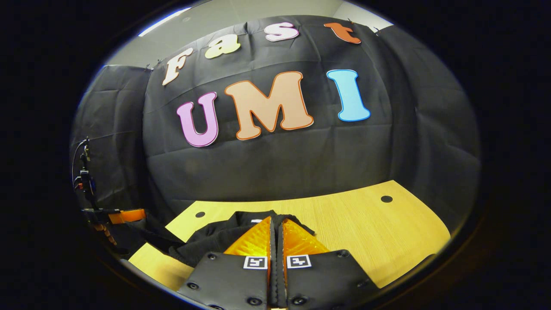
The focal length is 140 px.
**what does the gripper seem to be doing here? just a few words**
handling a black garment

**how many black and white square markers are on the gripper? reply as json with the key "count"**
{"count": 2}

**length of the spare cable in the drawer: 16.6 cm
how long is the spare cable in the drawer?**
16.6 cm

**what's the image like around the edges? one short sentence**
the fisheye lens leaves the corners and edges black.

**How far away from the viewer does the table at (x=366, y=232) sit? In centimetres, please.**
32.0 centimetres

